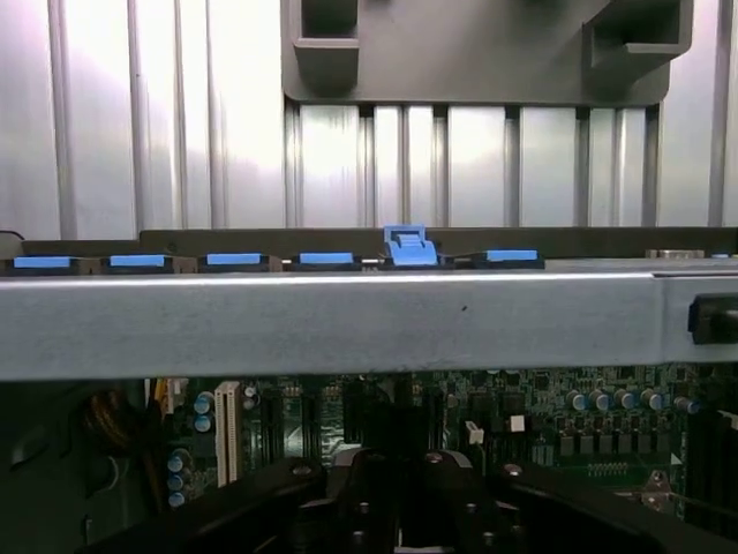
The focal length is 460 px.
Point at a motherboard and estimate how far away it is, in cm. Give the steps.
Pixel: (608, 426)
Edge pixels: (167, 443), (685, 427)
Size in the image = √((685 - 167)² + (443 - 427)²) = 518 px
True size ≈ 27.5 cm
Depth = focal length × true size / size in the image = 460 × 27.5 / 518 = 24.4 cm
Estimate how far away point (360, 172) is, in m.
0.245
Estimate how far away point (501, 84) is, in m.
0.241
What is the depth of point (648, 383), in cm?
24.1
